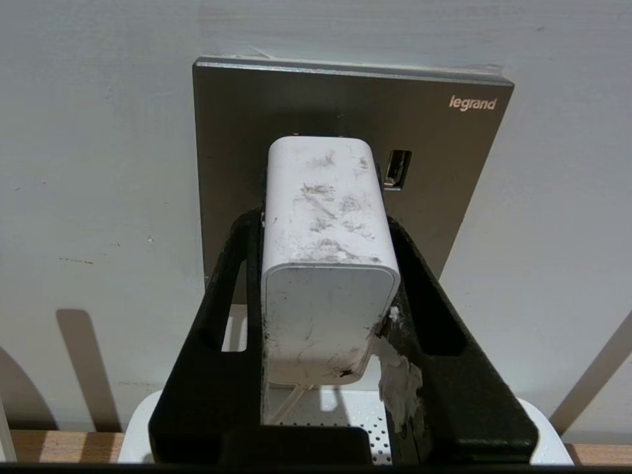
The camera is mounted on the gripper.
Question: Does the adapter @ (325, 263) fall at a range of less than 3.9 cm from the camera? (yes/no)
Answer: no

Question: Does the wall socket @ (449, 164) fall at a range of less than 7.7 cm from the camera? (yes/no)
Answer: no

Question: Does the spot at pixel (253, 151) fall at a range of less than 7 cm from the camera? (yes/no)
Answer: no

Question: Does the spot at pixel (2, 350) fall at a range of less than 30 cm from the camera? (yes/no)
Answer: yes

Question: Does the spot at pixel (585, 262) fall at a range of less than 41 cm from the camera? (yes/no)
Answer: yes

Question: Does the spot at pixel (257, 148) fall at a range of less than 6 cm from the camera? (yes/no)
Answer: no

